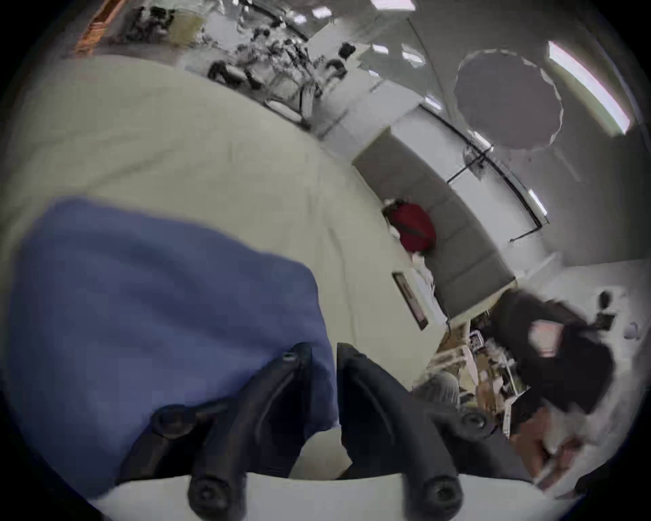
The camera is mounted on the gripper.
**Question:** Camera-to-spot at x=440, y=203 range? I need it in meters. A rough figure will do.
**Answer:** About 0.80 metres from the camera.

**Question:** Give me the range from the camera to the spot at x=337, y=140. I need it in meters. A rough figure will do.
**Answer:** 2.76 metres.

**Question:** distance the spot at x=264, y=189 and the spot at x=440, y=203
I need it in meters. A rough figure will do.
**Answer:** Around 0.85 metres, point to point.

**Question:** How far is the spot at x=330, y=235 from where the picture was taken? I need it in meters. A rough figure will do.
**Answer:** About 0.36 metres from the camera.

